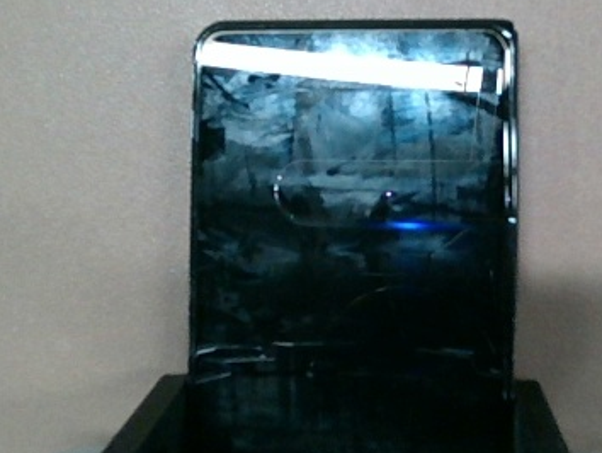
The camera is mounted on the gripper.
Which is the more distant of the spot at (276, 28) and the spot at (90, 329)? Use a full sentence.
Ranking the spot at (276, 28) and the spot at (90, 329) by depth, the farther comes out as the spot at (90, 329).
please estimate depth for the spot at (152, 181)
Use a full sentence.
The estimated depth of the spot at (152, 181) from the camera is 16 centimeters.
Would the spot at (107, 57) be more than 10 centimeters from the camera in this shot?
yes
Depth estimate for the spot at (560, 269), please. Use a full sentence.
In this image, the depth of the spot at (560, 269) is roughly 15 centimeters.
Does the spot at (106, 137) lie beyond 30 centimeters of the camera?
no
